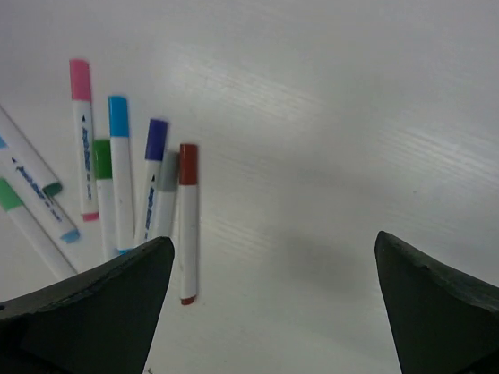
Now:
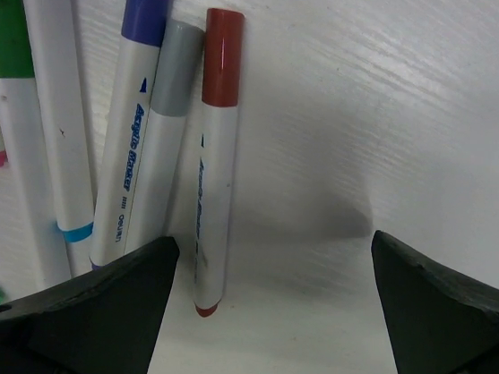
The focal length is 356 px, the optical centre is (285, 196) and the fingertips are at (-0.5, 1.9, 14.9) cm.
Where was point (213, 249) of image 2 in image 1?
[186, 260]
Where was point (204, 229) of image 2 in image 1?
[180, 248]
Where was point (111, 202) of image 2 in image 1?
[140, 234]
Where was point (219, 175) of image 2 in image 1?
[186, 220]
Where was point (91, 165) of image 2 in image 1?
[133, 217]
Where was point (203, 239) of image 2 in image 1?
[180, 254]
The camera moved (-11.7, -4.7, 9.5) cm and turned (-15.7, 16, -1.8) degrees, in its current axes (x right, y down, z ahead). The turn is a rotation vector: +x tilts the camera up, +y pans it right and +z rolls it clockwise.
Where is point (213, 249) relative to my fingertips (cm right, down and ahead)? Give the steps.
Match in image 1: (186, 260)
Lens distortion: small
Corrected for the turn = (186, 260) rotated by (15.7, -16, 1.8) degrees = (67, 158)
Parallax in x = 67 - 213 = -146 px
Pixels from centre = 67 - 285 = -218 px
Depth = (focal length * move right - pixels from centre * move ahead) / parallax = (356 * (-11.7) - (-218) * 9.5) / (-146) = (-4165.2 - (-2071)) / (-146) = -2094.2 / (-146) = 14.3 cm
Right of the camera = (x - centre x) * depth / focal length = (213 - 285) * 14.3 / 356 = -2.9 cm
Down from the camera = (y - centre y) * depth / focal length = (249 - 196) * 14.3 / 356 = 2.1 cm
Offset = (right, down, depth) - fingertips = (-2.9, 2.1, 14.3) - (-0.5, 1.9, 14.9) = (-2.4, 0.2, -0.6) cm
Is that point where the fingertips would close? maybe
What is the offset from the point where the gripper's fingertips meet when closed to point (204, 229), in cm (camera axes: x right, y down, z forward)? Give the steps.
Match in image 1: (180, 248)
Lens distortion: small
Corrected for the turn = (180, 248) rotated by (15.7, -16, 1.8) degrees = (58, 144)
Parallax in x = 58 - 204 = -146 px
Pixels from centre = 58 - 285 = -227 px
Depth = (focal length * move right - pixels from centre * move ahead) / parallax = (356 * (-11.7) - (-227) * 9.5) / (-146) = (-4165.2 - (-2156.5)) / (-146) = -2008.7 / (-146) = 13.8 cm
Right of the camera = (x - centre x) * depth / focal length = (204 - 285) * 13.8 / 356 = -3.1 cm
Down from the camera = (y - centre y) * depth / focal length = (229 - 196) * 13.8 / 356 = 1.3 cm
Offset = (right, down, depth) - fingertips = (-3.1, 1.3, 13.8) - (-0.5, 1.9, 14.9) = (-2.6, -0.6, -1.1) cm
Is that point where the fingertips would close? maybe
